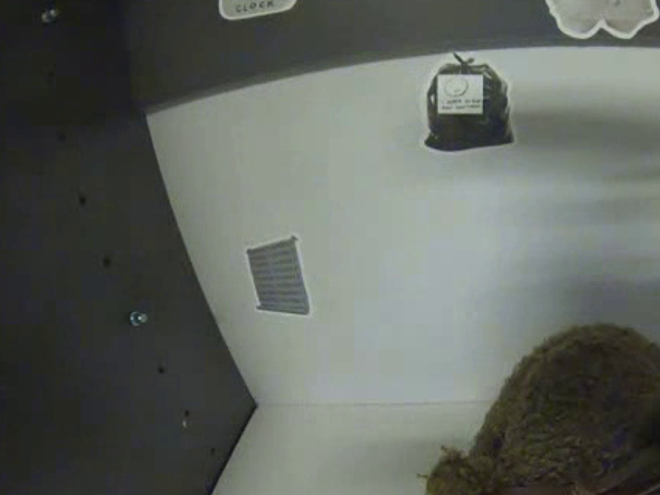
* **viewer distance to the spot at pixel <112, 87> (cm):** 20.2
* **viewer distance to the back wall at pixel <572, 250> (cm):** 19.4
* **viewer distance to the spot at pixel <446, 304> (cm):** 22.4
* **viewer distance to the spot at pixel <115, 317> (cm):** 19.9
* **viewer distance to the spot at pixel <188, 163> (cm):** 22.6
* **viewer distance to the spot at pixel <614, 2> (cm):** 14.5
